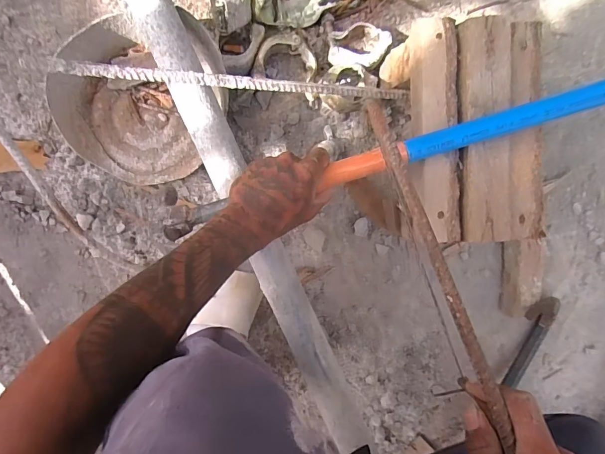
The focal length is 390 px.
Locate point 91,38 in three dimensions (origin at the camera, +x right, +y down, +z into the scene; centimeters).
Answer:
(-27.6, -24.6, 49.6)

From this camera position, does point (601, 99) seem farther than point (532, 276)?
No

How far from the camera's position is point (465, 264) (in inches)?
25.96

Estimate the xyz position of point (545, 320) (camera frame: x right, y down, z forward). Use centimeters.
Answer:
(35.9, 14.0, 61.2)

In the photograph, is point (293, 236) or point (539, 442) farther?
point (293, 236)

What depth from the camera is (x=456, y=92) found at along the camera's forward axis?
18.09 inches

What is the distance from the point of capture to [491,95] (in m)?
0.447

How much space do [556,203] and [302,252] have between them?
1.406ft

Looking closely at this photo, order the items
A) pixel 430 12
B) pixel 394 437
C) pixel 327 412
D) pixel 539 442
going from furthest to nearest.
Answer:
pixel 394 437, pixel 430 12, pixel 327 412, pixel 539 442

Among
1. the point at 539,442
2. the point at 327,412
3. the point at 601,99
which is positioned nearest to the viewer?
the point at 539,442

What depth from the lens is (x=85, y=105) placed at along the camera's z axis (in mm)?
533

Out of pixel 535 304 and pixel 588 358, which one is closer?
pixel 535 304

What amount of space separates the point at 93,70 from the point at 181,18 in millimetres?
167

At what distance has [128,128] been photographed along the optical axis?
54.6 centimetres

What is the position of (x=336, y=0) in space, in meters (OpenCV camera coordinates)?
(0.047, -0.322, 0.565)

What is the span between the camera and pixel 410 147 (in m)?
0.425

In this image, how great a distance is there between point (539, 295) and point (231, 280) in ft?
1.568

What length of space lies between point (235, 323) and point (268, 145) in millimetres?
263

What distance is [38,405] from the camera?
0.212 metres

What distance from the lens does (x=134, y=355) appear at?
26.4cm

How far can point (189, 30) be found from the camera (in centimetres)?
48.0

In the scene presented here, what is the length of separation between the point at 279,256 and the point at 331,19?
35.1cm

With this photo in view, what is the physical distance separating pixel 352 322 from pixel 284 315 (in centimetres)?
19.3
